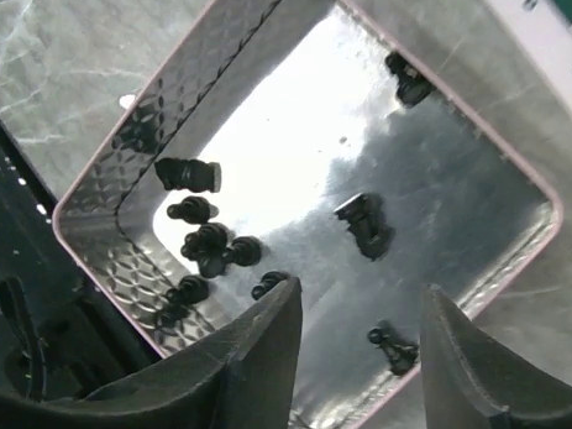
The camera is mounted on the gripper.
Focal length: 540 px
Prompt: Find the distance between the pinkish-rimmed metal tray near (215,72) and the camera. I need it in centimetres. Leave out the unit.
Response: 28.4

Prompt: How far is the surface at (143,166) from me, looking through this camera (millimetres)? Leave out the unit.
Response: 304

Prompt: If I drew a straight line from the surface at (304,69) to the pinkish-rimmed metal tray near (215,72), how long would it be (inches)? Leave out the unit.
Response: 1.8

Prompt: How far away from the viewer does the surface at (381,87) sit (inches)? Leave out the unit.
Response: 10.2

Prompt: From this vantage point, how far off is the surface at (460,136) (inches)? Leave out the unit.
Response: 9.7

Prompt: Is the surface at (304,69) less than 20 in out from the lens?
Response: yep

